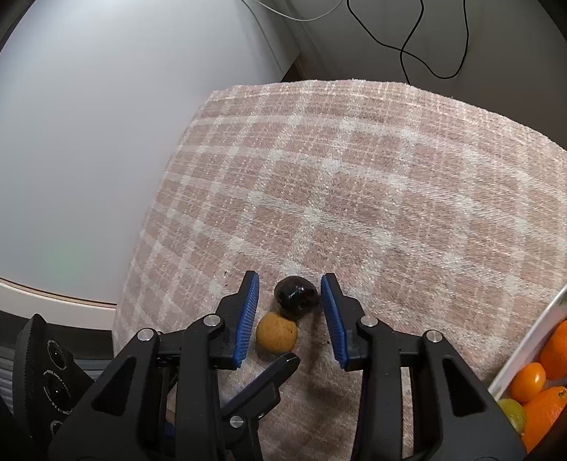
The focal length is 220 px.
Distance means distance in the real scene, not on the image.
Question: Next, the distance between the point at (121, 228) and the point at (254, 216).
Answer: 20.4 cm

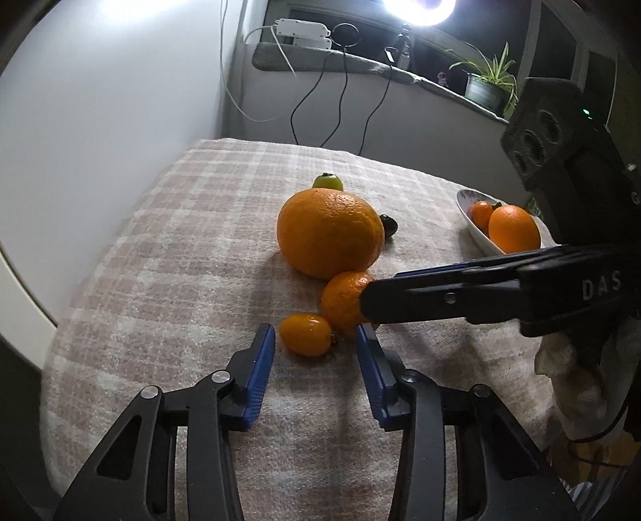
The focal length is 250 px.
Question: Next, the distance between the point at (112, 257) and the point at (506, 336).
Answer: 33.5 cm

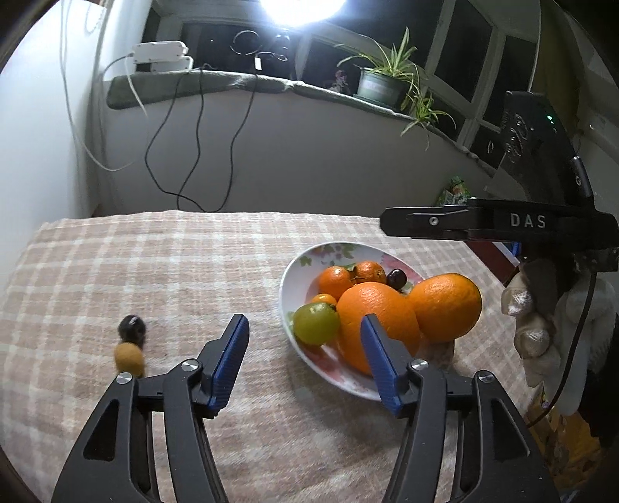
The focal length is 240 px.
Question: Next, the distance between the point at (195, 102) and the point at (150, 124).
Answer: 11.2 cm

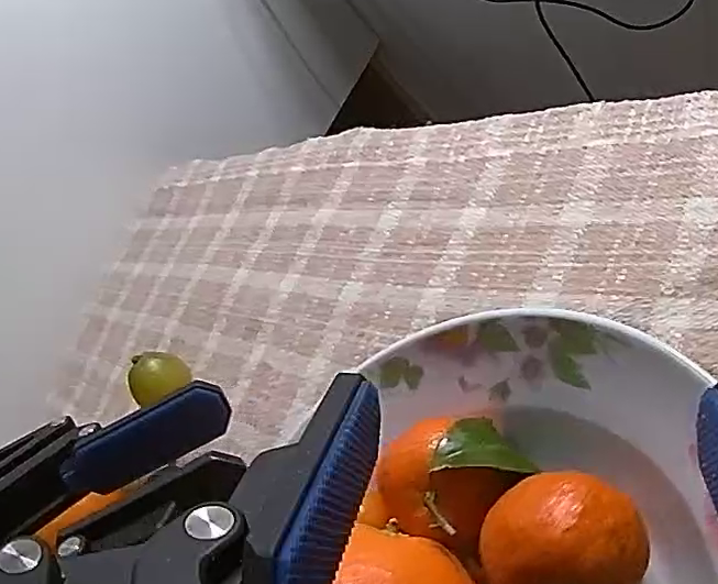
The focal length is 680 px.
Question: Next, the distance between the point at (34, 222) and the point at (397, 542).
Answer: 46.3 cm

